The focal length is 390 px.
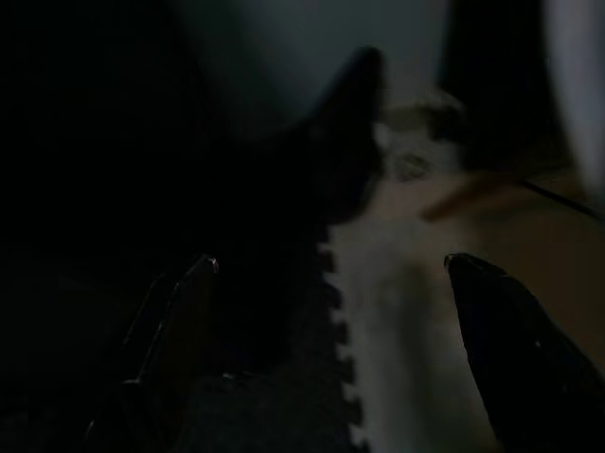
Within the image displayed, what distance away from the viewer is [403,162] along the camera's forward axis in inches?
32.11

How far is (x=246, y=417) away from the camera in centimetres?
58.4

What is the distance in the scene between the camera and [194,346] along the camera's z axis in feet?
0.30

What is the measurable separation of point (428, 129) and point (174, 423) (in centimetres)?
81.9

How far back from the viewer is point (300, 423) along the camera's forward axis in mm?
574

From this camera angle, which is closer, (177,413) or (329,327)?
(177,413)

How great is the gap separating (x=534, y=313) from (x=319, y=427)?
1.864 ft

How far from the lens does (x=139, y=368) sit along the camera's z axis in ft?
0.22

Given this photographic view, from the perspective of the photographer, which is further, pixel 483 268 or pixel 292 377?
pixel 292 377

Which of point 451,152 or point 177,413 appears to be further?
point 451,152

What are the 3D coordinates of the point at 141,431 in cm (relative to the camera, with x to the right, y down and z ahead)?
(-2.9, 3.7, 7.0)

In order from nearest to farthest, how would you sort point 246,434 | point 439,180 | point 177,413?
point 177,413 < point 246,434 < point 439,180

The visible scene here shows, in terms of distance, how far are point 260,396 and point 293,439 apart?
7.9 centimetres

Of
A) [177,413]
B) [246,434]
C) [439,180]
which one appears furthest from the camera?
[439,180]

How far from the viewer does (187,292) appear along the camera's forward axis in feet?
0.29

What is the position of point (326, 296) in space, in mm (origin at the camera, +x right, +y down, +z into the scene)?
(45, 131, 733)

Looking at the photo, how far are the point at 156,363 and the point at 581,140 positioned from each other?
0.24 meters

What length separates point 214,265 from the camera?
0.366ft

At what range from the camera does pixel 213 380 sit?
0.62m

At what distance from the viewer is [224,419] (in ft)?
1.93

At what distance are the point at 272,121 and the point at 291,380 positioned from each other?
54.3 cm

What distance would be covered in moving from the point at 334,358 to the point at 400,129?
0.48 metres

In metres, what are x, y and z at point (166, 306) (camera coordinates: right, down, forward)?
(-0.028, 0.016, 0.080)
